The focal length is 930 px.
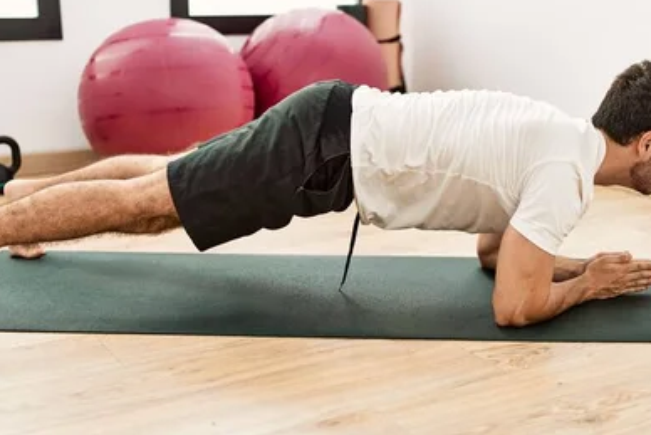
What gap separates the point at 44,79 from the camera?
4.22 m

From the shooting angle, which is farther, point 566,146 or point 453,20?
point 453,20

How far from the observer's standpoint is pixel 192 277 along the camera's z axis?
8.52 ft

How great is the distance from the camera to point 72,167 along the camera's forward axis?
4319mm

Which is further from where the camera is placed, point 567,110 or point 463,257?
point 567,110

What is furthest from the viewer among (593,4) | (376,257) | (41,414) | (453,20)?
(453,20)

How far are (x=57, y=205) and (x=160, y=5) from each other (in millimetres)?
2424

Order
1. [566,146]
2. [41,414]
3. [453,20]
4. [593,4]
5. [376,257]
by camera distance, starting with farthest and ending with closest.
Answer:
[453,20]
[593,4]
[376,257]
[566,146]
[41,414]

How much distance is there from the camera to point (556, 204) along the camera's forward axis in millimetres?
2035

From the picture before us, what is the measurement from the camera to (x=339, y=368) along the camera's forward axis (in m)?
1.98

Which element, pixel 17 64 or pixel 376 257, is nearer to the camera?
pixel 376 257

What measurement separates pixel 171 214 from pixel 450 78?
9.43ft

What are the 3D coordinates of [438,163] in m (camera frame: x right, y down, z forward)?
(0.26, -0.12, 2.16)

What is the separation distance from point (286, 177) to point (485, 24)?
2.62 m

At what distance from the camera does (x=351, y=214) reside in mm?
3507

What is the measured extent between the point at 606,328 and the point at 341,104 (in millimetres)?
825

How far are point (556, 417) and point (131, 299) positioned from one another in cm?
117

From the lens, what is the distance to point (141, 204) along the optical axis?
2221 mm

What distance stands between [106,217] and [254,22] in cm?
266

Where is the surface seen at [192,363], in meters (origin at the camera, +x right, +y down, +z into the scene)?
(-0.29, 0.31, 2.00)

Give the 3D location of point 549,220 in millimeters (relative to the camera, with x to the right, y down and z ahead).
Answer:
(491, 7, 2032)

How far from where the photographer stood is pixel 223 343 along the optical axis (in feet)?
6.97

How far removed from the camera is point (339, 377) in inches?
76.3
